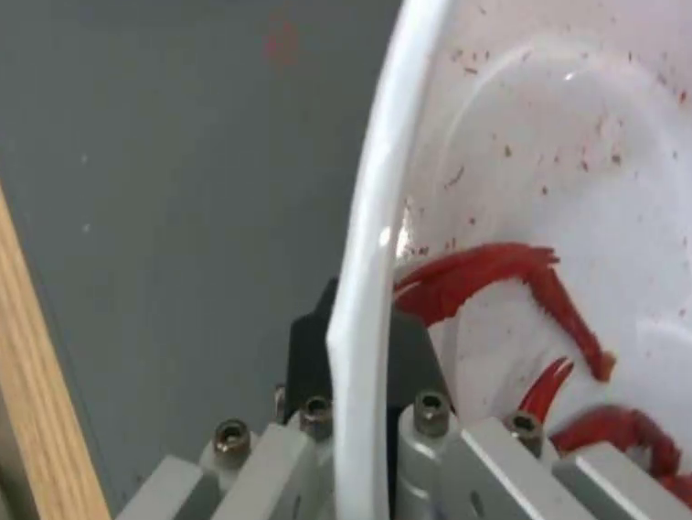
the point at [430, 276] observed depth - 0.153 meters
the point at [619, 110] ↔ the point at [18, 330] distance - 0.234 meters
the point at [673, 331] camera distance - 0.179 meters
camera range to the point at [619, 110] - 0.169 meters
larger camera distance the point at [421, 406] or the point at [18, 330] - the point at [18, 330]
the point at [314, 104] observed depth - 0.205 meters
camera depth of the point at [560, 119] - 0.165 meters
